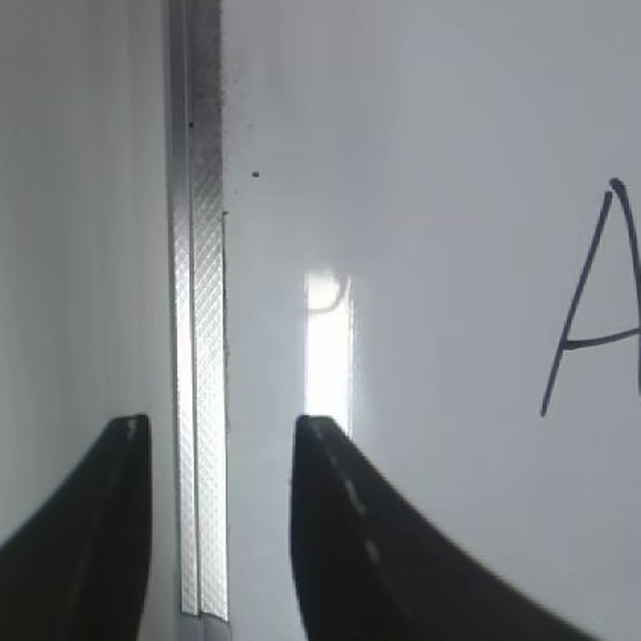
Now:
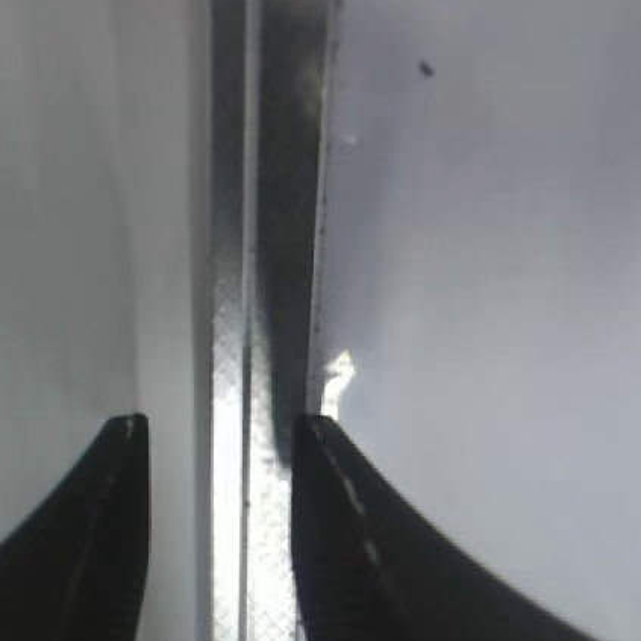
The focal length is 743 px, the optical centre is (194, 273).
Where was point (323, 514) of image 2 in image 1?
on the gripper
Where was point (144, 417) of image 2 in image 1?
on the gripper
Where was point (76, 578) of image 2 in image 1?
on the gripper
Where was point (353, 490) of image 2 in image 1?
on the gripper
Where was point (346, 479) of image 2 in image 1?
on the gripper
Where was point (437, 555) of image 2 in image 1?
on the gripper
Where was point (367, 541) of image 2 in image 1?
on the gripper
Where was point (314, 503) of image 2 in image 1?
on the gripper
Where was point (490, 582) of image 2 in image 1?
on the gripper
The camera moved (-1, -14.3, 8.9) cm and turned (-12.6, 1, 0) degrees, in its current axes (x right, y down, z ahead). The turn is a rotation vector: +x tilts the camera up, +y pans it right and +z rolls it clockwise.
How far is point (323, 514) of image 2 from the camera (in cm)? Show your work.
Same point in image 1: it moves with the camera, so can't triangulate
Estimated depth ≈ 9.5 cm
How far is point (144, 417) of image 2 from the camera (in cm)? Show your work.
Same point in image 1: it moves with the camera, so can't triangulate
Estimated depth ≈ 12.3 cm
